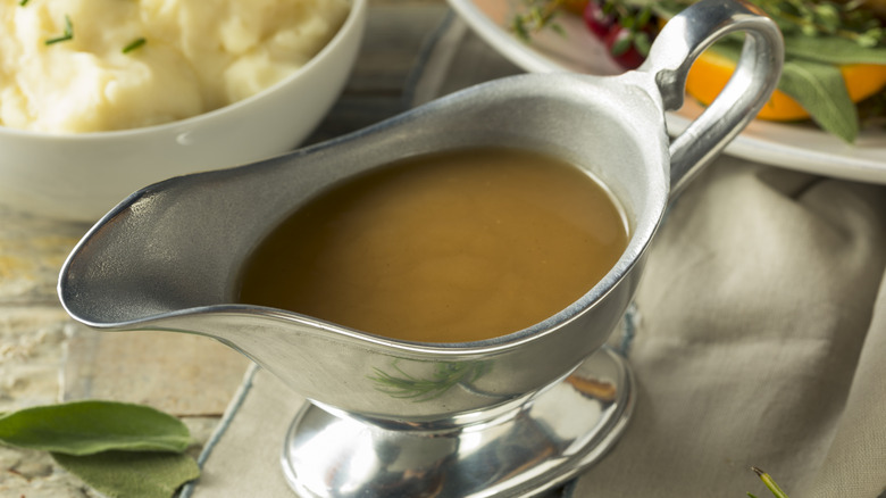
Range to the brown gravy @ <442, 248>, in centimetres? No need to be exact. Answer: 36 cm, roughly.
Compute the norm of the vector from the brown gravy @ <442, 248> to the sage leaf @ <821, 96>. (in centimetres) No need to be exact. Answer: Around 15 cm.
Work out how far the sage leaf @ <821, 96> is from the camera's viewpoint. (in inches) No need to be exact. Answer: It's roughly 17 in from the lens.
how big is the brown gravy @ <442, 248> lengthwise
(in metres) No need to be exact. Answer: About 0.10 m, I think.
